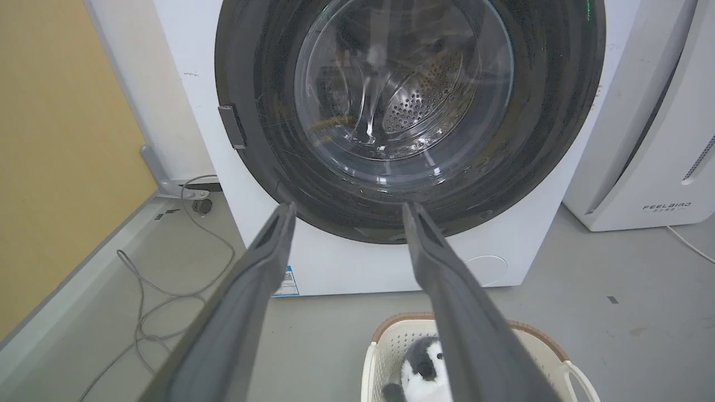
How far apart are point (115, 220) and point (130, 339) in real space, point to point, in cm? 41.0 cm
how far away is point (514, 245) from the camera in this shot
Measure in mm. 550 mm
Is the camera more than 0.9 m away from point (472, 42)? no
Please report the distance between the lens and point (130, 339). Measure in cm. 62.7 cm
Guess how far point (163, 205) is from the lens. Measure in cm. 106.7 cm
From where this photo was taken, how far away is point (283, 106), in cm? 39.0 cm
